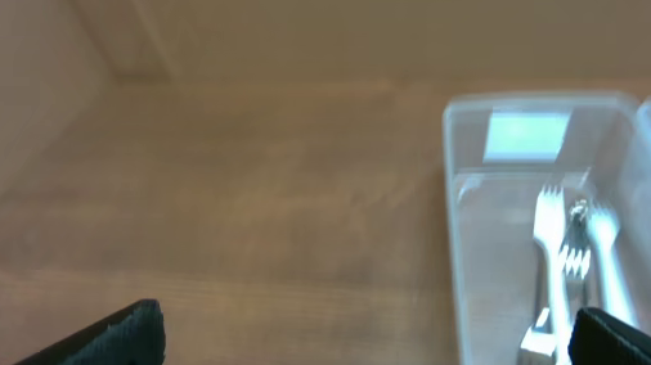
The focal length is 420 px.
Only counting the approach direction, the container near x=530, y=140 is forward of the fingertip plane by 354 mm.
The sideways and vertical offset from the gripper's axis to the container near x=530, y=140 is 175 mm to the right and 96 mm down.
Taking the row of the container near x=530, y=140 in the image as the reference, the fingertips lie below it.
